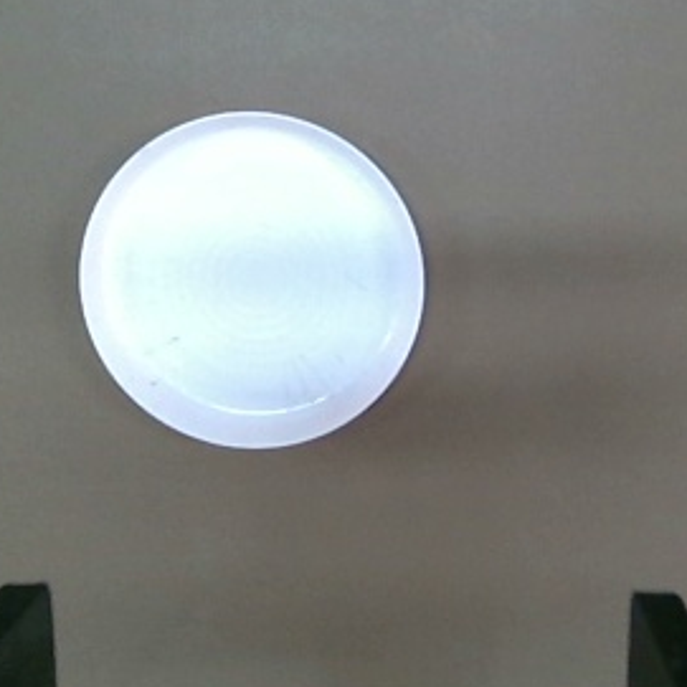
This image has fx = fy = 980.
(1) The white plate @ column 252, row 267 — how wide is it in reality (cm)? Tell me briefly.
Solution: That'd be about 18 cm.
